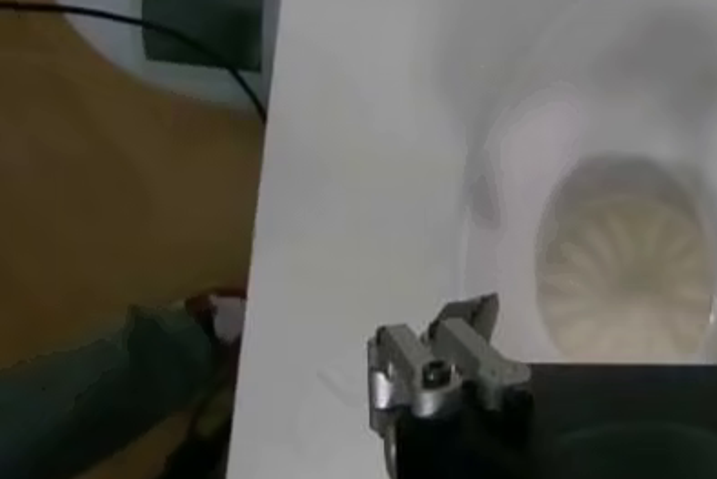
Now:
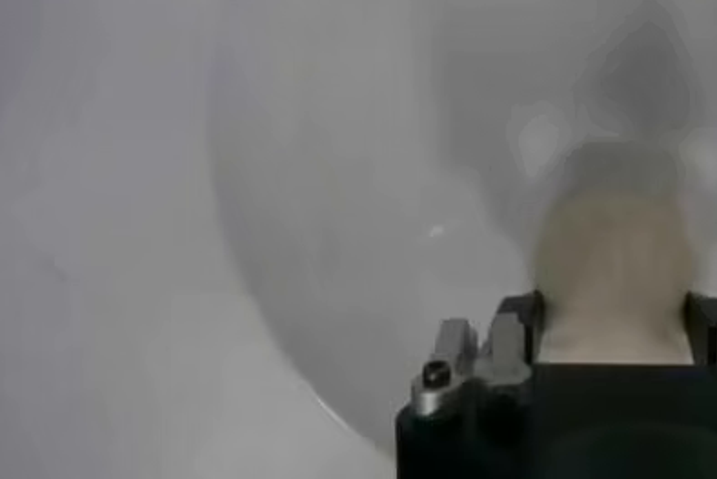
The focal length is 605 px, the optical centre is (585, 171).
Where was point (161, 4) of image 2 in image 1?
[419, 165]
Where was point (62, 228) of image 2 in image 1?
[337, 346]
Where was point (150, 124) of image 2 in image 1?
[406, 262]
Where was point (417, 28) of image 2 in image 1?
[624, 180]
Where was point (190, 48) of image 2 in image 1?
[439, 199]
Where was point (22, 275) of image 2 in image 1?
[306, 385]
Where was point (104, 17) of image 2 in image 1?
[376, 176]
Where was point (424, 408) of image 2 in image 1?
on the gripper
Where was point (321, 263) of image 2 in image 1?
hidden
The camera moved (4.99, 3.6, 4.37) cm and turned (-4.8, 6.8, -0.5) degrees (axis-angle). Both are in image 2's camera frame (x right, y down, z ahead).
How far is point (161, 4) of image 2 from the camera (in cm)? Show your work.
In image 1: (419, 165)
Lens distortion: small
Corrected for the turn = (419, 165) rotated by (4.8, -6.8, 0.5) degrees = (338, 111)
Shift in x = 338 - 161 = 177 px
Pixels from centre = 338 - 585 = -247 px
Depth = (focal length · move right - pixels from centre · move ahead) / shift = (605 · 4.99 - (-247) · 4.37) / 177 = (3018.95 - (-1079.39)) / 177 = 4098.34 / 177 = 23.2 cm
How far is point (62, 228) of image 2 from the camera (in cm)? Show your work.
In image 1: (337, 346)
Lens distortion: small
Corrected for the turn = (337, 346) rotated by (4.8, -6.8, 0.5) degrees = (253, 298)
Shift in x = 253 - 62 = 191 px
Pixels from centre = 253 - 585 = -332 px
Depth = (focal length · move right - pixels from centre · move ahead) / shift = (605 · 4.99 - (-332) · 4.37) / 191 = (3018.95 - (-1450.84)) / 191 = 4469.79 / 191 = 23.4 cm
